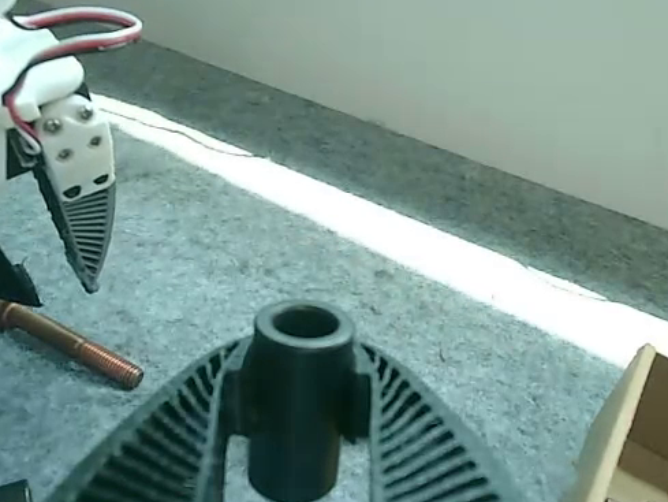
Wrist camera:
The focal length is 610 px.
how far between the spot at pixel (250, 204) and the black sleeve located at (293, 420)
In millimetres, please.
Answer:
273 millimetres.
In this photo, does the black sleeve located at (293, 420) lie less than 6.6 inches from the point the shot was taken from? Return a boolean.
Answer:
True
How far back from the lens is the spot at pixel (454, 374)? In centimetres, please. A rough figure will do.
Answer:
30 centimetres.
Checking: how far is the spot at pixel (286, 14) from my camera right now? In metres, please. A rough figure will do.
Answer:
0.50 metres.
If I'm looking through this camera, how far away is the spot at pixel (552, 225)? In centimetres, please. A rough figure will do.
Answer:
42 centimetres.
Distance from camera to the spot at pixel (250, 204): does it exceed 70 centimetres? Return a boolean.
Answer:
False
